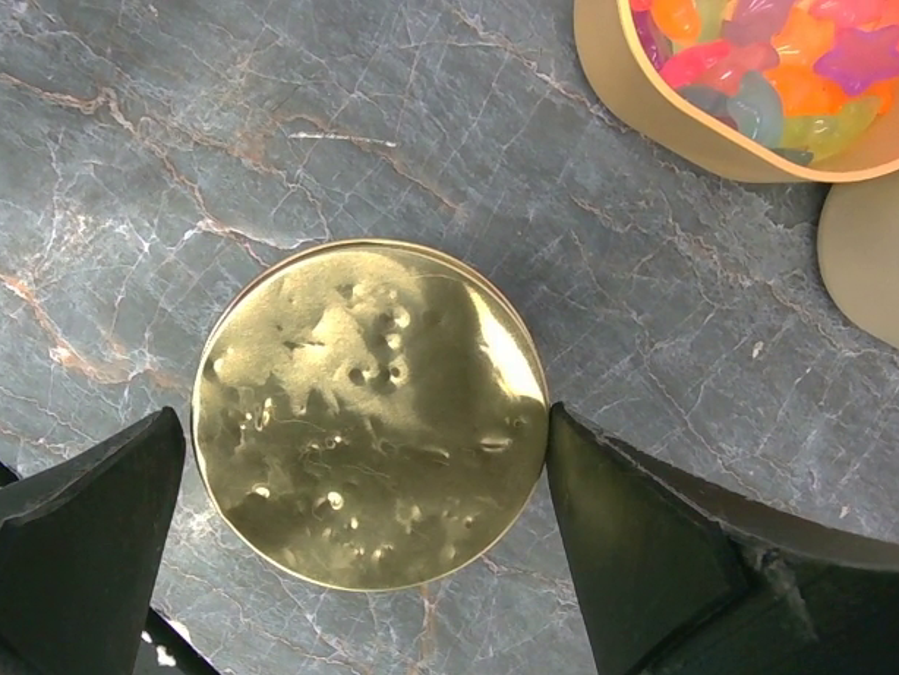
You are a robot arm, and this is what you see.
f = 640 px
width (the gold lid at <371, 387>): 0.080 m
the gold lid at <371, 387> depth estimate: 0.142 m
